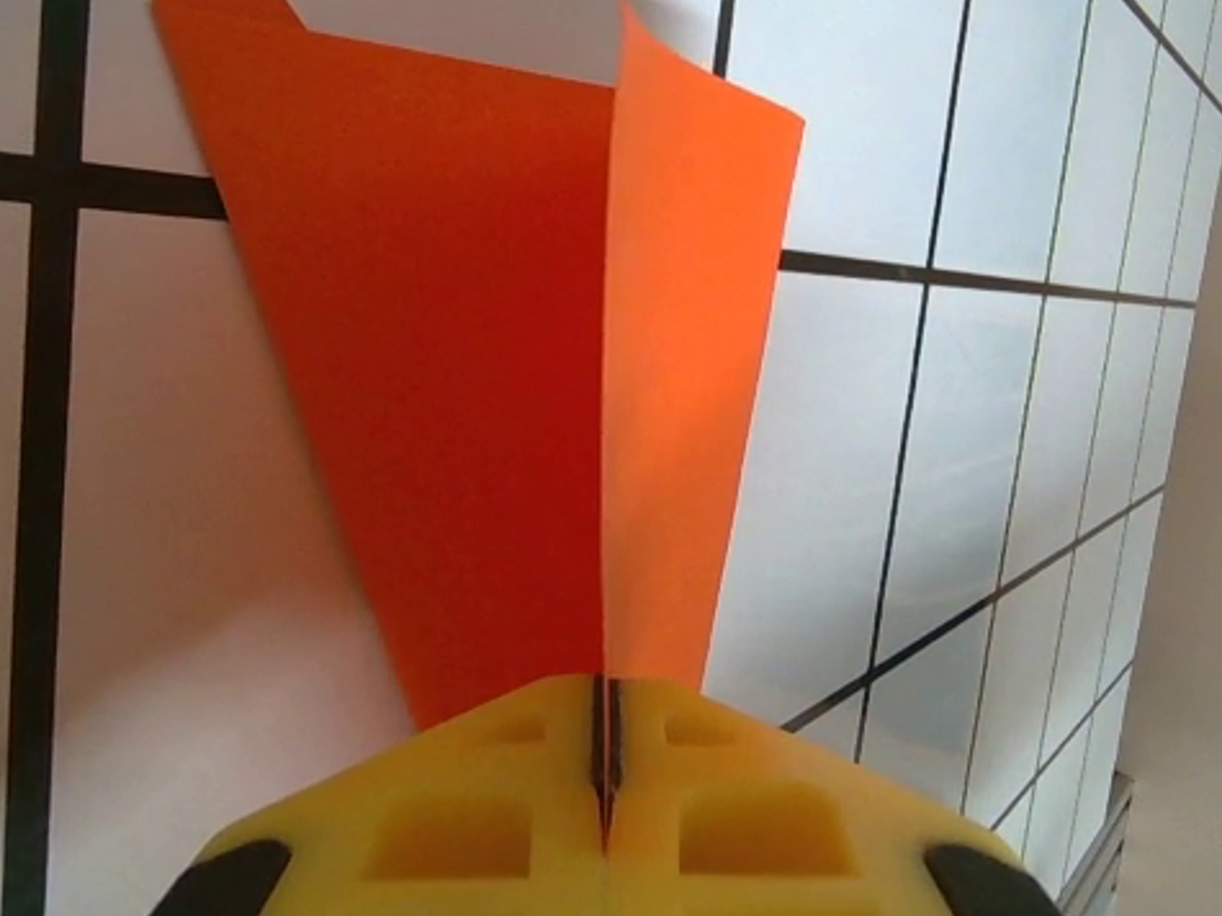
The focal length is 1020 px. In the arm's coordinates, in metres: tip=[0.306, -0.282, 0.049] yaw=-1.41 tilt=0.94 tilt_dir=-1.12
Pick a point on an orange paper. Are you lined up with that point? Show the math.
Orange paper: pixel (508, 263)
Spot straight below the gripper: (334, 608)
Error right in the image ≈ 0.022 m
Error up in the image ≈ 0.039 m
Image right, in the arm's axes = (cos(yaw), sin(yaw)) = (cos(-1.41), sin(-1.41)) = (0.160, -0.987)
Image up, in the arm's axes = (-sin(yaw), cos(yaw)) = (0.987, 0.160)
Move = error right × image right + error up × image up = 0.022 × (0.160, -0.987) + 0.039 × (0.987, 0.160) = (0.042, -0.015) m
Goal = tip + move = (0.306, -0.282) + (0.042, -0.015) = (0.348, -0.297) m
Length of the move = √(0.042² + (-0.015)²) = 0.045 m
Lined up (within 0.02 m)? 0.045 ≥ 0.02, so no
